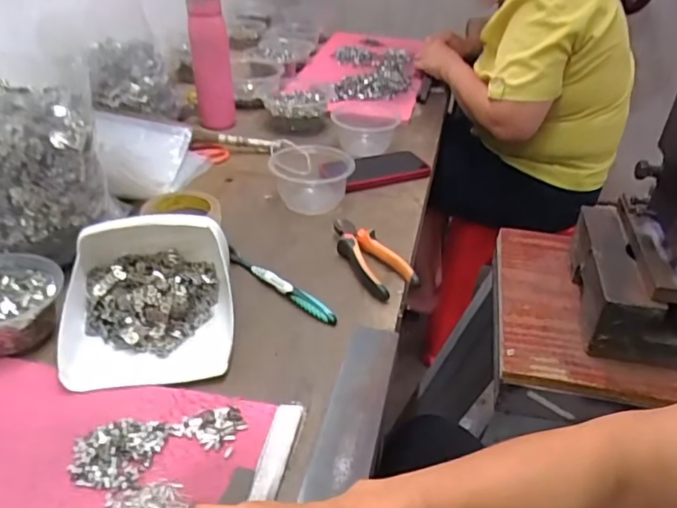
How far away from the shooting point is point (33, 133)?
0.559 meters

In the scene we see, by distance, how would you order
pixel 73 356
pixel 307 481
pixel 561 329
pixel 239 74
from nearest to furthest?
pixel 307 481, pixel 73 356, pixel 561 329, pixel 239 74

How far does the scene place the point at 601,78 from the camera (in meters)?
1.027

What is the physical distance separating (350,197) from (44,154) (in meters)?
0.389

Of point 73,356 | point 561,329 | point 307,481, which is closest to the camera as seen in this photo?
point 307,481

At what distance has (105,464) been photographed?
0.437 metres

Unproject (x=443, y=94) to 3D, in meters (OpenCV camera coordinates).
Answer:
(0.230, -0.348, 1.204)

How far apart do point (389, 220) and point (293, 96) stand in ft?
1.157

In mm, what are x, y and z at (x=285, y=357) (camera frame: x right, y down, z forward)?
(-51, 101, 548)

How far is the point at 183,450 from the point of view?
17.74 inches

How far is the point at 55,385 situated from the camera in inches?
19.62

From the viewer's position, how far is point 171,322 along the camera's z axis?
1.837 feet

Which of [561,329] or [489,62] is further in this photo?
[489,62]

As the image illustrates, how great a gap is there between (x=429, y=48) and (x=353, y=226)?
70.5 cm

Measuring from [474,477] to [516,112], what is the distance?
31.12 inches

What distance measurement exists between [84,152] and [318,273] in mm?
279

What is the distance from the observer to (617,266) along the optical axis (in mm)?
620

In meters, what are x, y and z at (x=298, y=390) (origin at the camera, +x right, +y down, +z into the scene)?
(-0.036, 0.126, 0.513)

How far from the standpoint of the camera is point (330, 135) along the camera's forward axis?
96.9 cm

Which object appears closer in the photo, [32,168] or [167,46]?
[32,168]

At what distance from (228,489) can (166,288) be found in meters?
0.232

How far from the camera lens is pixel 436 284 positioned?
1487mm

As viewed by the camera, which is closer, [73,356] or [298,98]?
[73,356]
